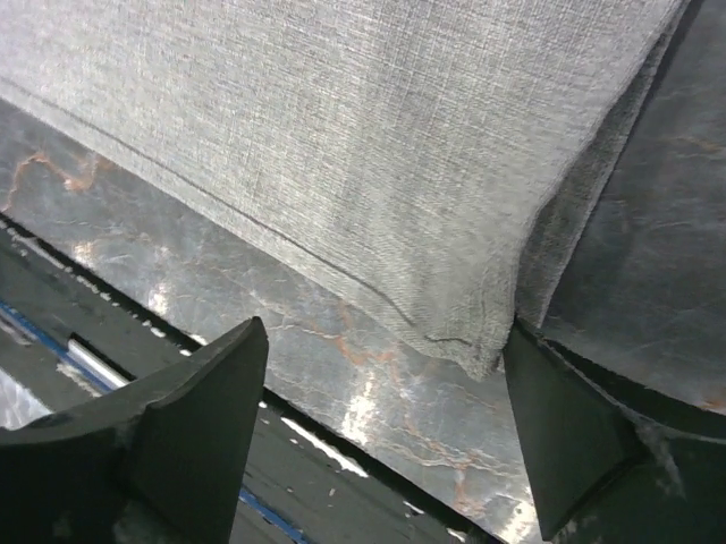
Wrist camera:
If I'm looking through this camera, how far away is the point at column 591, row 316, in millimeters? Just the number. -> 140
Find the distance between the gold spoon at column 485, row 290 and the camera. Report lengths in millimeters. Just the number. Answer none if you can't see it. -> none
Locate the napkin with one point. Answer none if you can't see it. -> column 411, row 170
